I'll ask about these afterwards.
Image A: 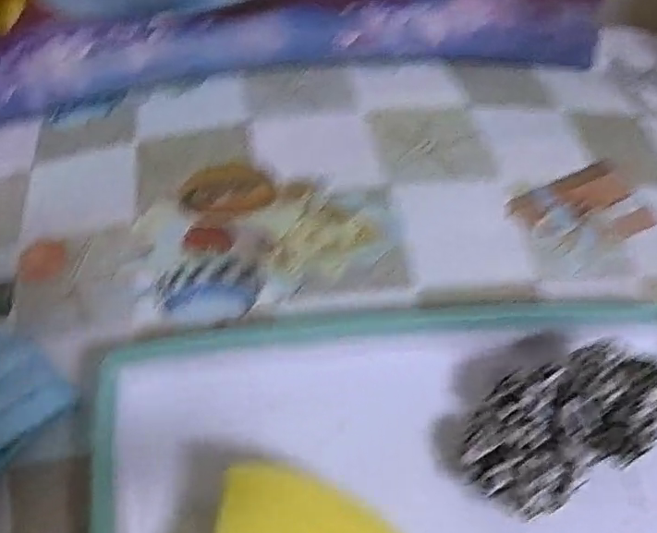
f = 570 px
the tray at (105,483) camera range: 19 centimetres.
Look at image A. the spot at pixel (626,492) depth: 22 centimetres.
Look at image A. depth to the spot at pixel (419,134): 32 centimetres.
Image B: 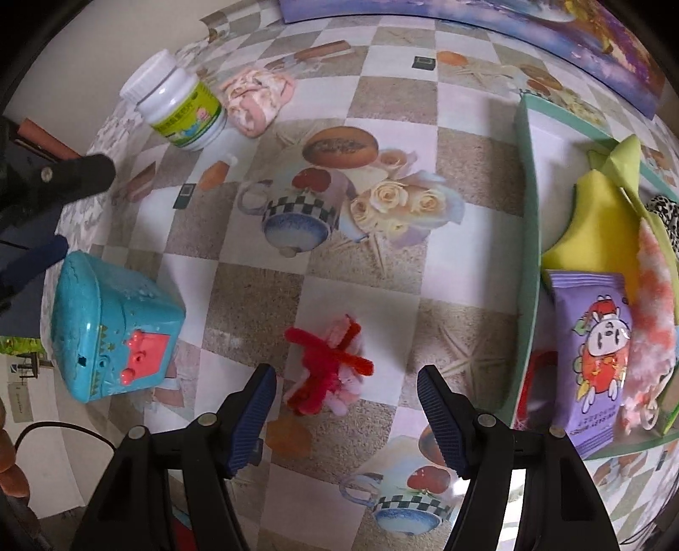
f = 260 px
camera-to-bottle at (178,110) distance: 13 centimetres.
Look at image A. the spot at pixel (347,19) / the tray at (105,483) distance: 30 centimetres.
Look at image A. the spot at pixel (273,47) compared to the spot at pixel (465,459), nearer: The spot at pixel (465,459).
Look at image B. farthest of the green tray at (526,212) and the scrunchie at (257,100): The scrunchie.
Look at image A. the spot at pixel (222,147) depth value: 31 centimetres.
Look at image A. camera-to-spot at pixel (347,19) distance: 34 centimetres.
